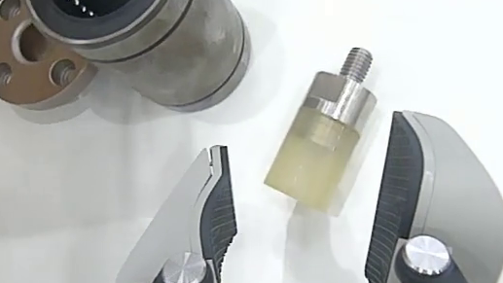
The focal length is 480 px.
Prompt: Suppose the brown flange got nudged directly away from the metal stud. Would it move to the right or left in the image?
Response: left

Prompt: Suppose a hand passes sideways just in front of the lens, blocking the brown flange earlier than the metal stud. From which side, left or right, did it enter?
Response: left

